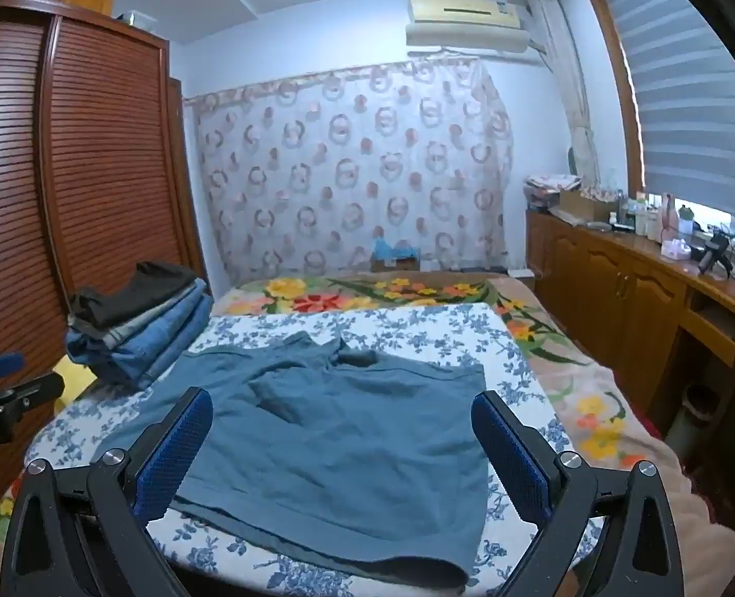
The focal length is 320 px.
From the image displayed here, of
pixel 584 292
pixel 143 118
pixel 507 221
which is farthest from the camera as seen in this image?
pixel 507 221

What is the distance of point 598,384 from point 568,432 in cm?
22.3

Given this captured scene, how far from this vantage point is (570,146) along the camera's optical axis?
1.858 metres

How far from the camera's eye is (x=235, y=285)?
2.429 metres

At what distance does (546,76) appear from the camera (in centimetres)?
166.4

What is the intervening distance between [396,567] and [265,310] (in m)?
1.248

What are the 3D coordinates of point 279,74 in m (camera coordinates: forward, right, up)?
(1.805, -0.598, 1.624)

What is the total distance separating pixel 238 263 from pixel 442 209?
1607 millimetres

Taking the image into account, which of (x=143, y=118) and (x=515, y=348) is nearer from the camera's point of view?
(x=515, y=348)

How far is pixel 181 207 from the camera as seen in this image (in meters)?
1.288

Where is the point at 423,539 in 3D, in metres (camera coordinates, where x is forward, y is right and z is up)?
(0.174, 0.044, -0.169)

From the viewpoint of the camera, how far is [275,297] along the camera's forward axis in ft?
4.686

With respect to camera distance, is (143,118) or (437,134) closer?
(143,118)

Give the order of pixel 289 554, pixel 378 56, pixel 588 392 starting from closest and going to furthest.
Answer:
pixel 289 554
pixel 588 392
pixel 378 56

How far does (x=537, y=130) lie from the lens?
6.057ft

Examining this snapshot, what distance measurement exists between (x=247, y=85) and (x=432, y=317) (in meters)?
2.283

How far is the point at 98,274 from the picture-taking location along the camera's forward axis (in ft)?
2.567

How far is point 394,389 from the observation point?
352 millimetres

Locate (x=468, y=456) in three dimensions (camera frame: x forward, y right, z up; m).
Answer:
(0.255, 0.095, -0.144)

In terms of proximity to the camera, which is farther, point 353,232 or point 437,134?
point 353,232

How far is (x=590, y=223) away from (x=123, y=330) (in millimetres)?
1910

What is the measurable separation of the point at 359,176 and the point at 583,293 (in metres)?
1.608

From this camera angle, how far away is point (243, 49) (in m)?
1.720
